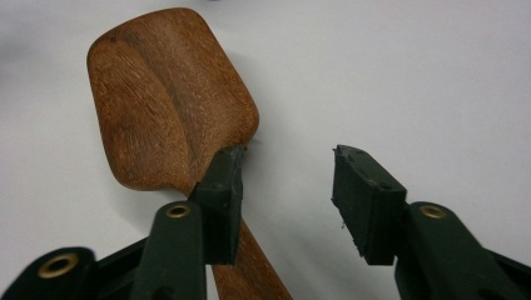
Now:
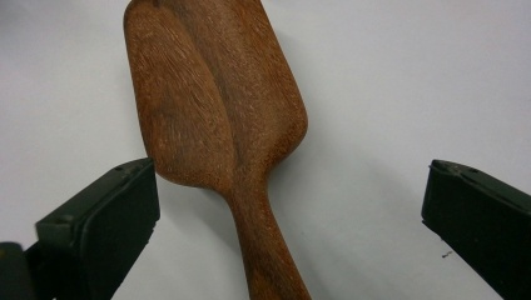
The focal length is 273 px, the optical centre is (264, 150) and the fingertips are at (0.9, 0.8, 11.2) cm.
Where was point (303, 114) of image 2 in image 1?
[253, 108]
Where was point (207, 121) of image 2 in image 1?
[161, 126]
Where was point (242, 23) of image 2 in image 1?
[189, 42]
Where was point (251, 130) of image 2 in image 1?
[202, 127]
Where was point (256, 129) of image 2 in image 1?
[207, 125]
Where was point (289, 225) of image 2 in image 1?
[259, 218]
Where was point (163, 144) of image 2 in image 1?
[123, 154]
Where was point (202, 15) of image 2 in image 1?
[153, 41]
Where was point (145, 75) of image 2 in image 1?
[106, 99]
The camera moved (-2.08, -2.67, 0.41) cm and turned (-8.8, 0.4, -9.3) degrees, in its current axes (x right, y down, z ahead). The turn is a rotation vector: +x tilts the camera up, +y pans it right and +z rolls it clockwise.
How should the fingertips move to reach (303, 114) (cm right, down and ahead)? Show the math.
In image 1: (253, 108)
Lens distortion: small
Without the rotation = (253, 108) rotated by (8.8, -0.4, 9.3) degrees = (261, 62)
Shift in y = 62 - 114 = -52 px
Pixels from centre = 62 - 150 = -88 px
Depth = (focal length * move down - pixels from centre * move ahead) / shift = (273 * (-2.67) - (-88) * 0.41) / (-52) = (-728.91 - (-36.08)) / (-52) = -692.83 / (-52) = 13.3 cm
Right of the camera = (x - centre x) * depth / focal length = (303 - 264) * 13.3 / 273 = 1.9 cm
Down from the camera = (y - centre y) * depth / focal length = (114 - 150) * 13.3 / 273 = -1.8 cm
From the fingertips = (right, down, depth) - fingertips = (1.9, -1.8, 13.3) - (0.9, 0.8, 11.2) = (1.0, -2.6, 2.1) cm
If I closed now, would that point be between the fingertips? no
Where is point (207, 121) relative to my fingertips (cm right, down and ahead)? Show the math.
In image 1: (161, 126)
Lens distortion: small
Without the rotation = (161, 126) rotated by (8.8, -0.4, 9.3) degrees = (165, 66)
Shift in y = 66 - 121 = -55 px
Pixels from centre = 66 - 150 = -84 px
Depth = (focal length * move down - pixels from centre * move ahead) / shift = (273 * (-2.67) - (-84) * 0.41) / (-55) = (-728.91 - (-34.44)) / (-55) = -694.47 / (-55) = 12.6 cm
Right of the camera = (x - centre x) * depth / focal length = (207 - 264) * 12.6 / 273 = -2.6 cm
Down from the camera = (y - centre y) * depth / focal length = (121 - 150) * 12.6 / 273 = -1.3 cm
From the fingertips = (right, down, depth) - fingertips = (-2.6, -1.3, 12.6) - (0.9, 0.8, 11.2) = (-3.5, -2.1, 1.4) cm
If I closed now, would that point be between the fingertips? no
